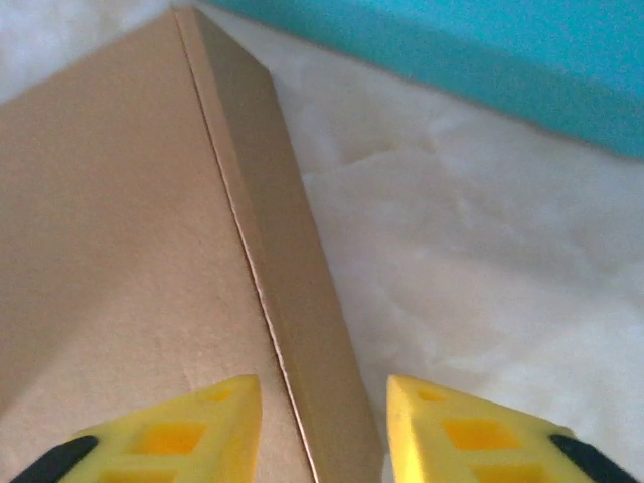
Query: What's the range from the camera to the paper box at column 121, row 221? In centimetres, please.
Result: 11.0 cm
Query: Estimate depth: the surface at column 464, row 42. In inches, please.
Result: 4.0 in
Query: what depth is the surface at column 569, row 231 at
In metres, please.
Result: 0.124 m
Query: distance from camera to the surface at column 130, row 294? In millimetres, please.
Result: 111 mm
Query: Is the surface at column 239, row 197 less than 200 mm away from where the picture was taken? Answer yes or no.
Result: yes
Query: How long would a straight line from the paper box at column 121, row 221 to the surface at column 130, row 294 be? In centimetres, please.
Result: 2.0 cm
